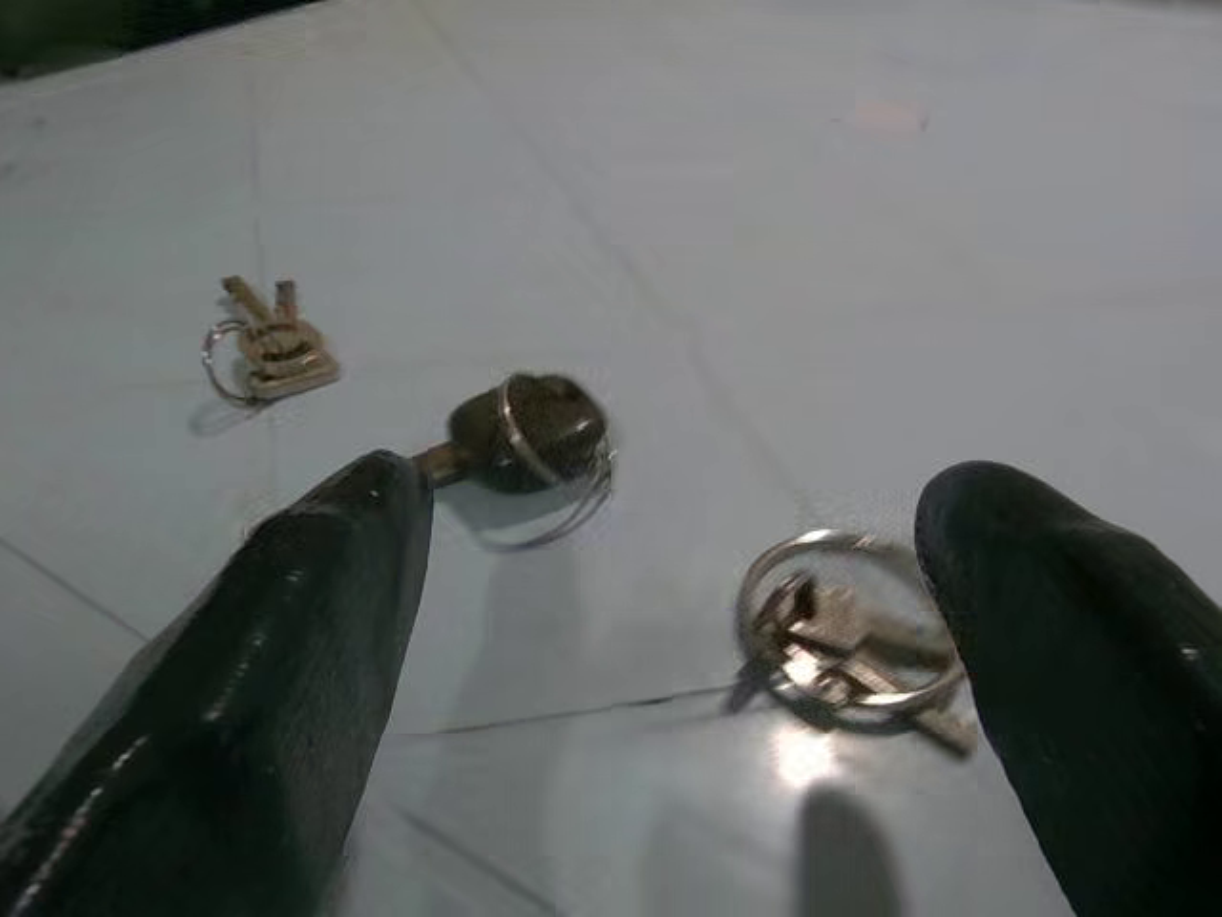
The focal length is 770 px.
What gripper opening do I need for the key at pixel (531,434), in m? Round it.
roughly 0.03m

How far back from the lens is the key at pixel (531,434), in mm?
Roughly 156mm.

